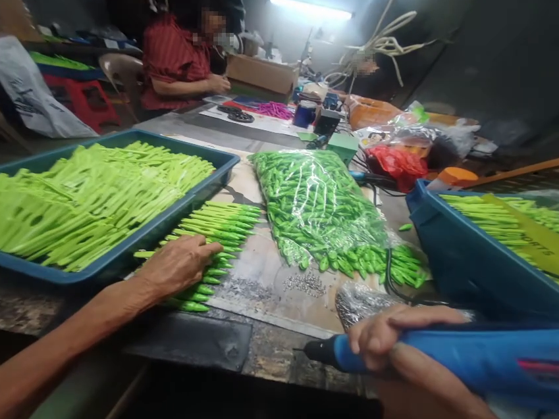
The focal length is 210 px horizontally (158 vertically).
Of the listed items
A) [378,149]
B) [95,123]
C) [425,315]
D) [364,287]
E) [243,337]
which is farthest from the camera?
[95,123]

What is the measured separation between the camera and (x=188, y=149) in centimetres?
51.6

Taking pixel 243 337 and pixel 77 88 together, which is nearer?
pixel 243 337

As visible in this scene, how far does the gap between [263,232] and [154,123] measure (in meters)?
0.687

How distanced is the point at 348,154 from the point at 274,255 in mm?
497

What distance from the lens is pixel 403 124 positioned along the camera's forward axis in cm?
91.8

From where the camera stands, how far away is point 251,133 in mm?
870

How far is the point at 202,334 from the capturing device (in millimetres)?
226

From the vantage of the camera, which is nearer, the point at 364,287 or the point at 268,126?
the point at 364,287

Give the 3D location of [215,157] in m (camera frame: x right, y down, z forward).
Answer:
(-0.156, -0.165, 0.504)

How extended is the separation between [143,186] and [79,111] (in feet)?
6.921

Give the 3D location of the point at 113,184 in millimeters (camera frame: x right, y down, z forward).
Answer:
(-266, -53, 323)

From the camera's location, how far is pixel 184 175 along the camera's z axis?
0.424m

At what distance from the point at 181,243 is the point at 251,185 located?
0.324 meters

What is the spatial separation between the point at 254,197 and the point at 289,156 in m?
0.161

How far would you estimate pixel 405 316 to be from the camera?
0.444 ft

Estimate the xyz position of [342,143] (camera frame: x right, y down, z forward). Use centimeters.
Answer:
(19.2, -26.7, 66.8)

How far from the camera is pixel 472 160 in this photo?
7.135 ft

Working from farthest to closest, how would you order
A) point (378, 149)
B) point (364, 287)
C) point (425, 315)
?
point (378, 149) > point (364, 287) > point (425, 315)

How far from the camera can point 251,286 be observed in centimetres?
29.9

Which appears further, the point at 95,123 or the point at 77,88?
the point at 95,123

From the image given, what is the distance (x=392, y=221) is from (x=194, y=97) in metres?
1.277

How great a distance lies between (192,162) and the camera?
0.473m
